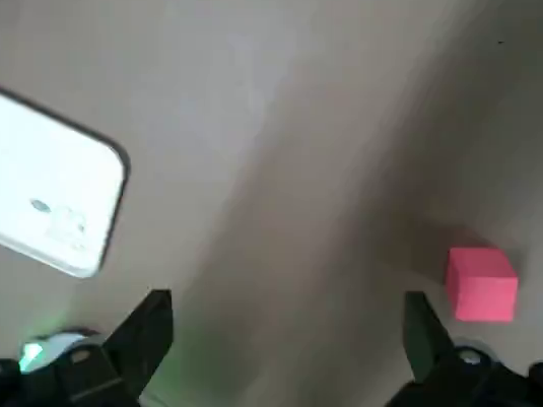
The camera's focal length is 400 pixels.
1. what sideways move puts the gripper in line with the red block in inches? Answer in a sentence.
The lateral shift required before the jaws line up with the red block is 7.5 inches right.
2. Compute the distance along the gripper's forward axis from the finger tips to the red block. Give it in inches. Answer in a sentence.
The axial distance from the jaws to the red block is 10.3 inches.
